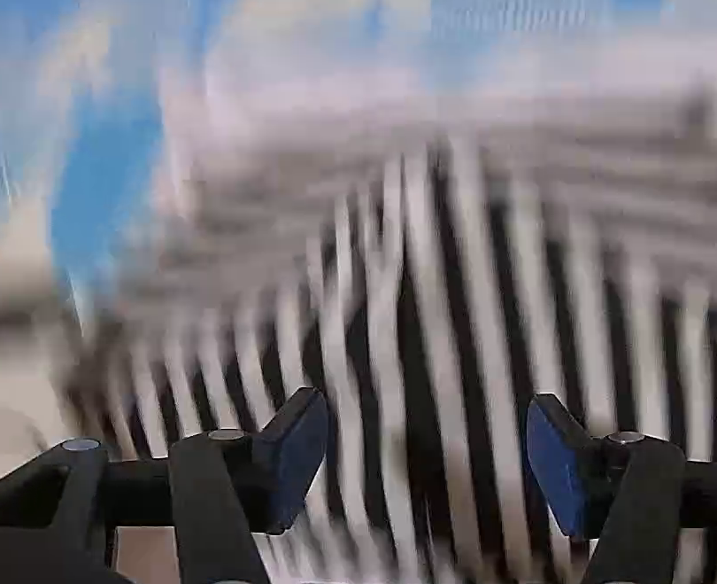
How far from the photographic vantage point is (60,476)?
8.6 cm

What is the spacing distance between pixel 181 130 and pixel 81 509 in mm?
342

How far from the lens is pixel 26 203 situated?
20.33 inches

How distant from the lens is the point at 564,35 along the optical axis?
0.973 feet

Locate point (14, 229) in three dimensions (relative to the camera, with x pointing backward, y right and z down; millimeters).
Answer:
(-514, -297, -49)

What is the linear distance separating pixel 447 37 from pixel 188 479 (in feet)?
1.010

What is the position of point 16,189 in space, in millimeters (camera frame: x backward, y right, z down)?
(-537, -310, -87)

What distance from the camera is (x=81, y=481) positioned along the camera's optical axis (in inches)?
3.27

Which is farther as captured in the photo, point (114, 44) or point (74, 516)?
point (114, 44)

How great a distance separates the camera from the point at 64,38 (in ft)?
1.978

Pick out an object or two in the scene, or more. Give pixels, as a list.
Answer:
- striped cloth [611,295]

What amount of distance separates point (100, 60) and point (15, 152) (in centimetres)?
12.5

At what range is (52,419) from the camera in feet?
1.308

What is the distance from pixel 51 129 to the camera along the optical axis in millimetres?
538

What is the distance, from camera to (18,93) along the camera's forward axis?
61.8cm

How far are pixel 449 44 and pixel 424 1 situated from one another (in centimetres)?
4.5
